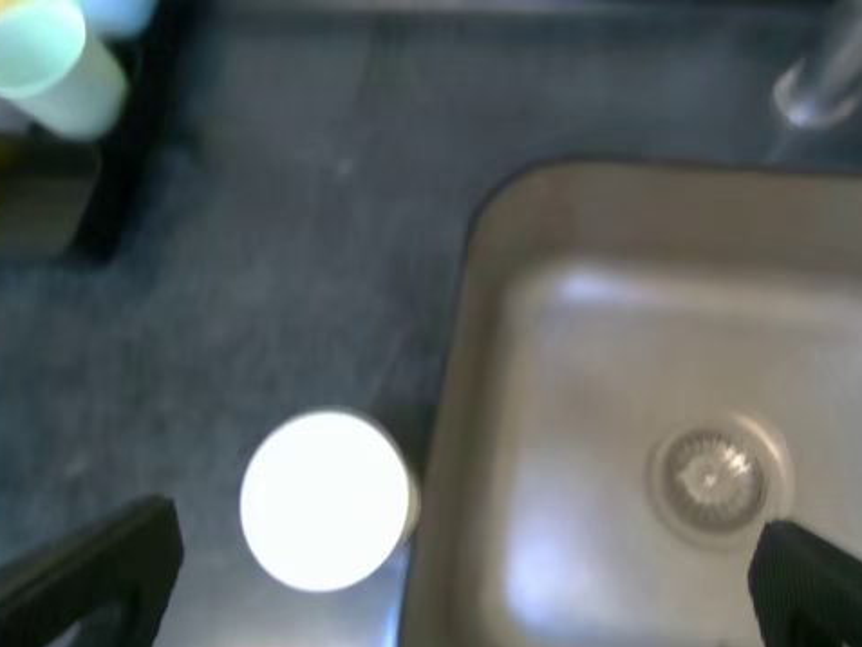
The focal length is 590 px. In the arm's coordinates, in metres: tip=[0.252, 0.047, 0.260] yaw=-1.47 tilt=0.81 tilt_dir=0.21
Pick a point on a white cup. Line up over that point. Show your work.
White cup: at (326, 501)
Spot straight below the gripper: (517, 529)
Gap right in the image ≈ -0.078 m
Gap up in the image ≈ 0.010 m
Image right, in the arm's axes = (cos(yaw), sin(yaw)) = (cos(-1.47), sin(-1.47)) = (0.101, -0.995)
Image up, in the arm's axes = (-sin(yaw), cos(yaw)) = (0.995, 0.101)
Move = gap right × image right + gap up × image up = -0.078 × (0.101, -0.995) + 0.010 × (0.995, 0.101) = (0.002, 0.079) m
Goal = tip + move = (0.252, 0.047) + (0.002, 0.079) = (0.254, 0.126) m
Length of the move = √(0.002² + 0.079²) = 0.079 m
Already lined up (within 0.02 m)? 0.079 ≥ 0.02, so no
